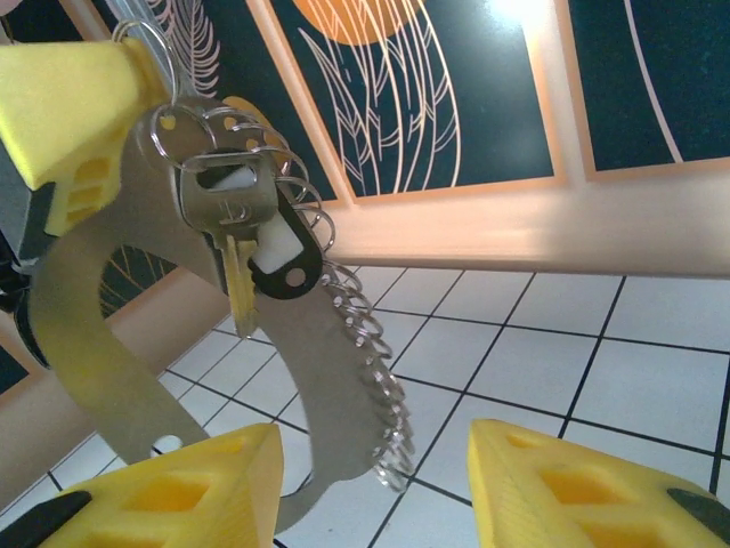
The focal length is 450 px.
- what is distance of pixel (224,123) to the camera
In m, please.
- approximately 0.118 meters
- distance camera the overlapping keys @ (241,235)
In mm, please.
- approximately 125 millimeters
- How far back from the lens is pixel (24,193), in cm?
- approximately 11.4 centimeters
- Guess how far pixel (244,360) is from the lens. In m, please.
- approximately 0.663 meters
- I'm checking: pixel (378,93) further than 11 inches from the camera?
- yes
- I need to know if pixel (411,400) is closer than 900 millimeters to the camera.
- yes
